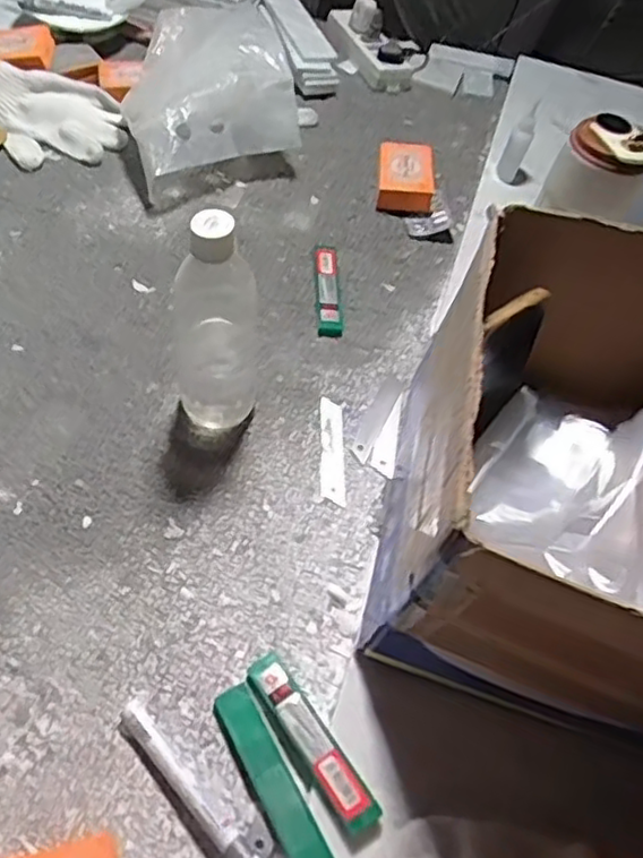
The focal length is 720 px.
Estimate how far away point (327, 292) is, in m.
0.74
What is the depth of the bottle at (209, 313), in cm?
57.1
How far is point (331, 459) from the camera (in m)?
0.63
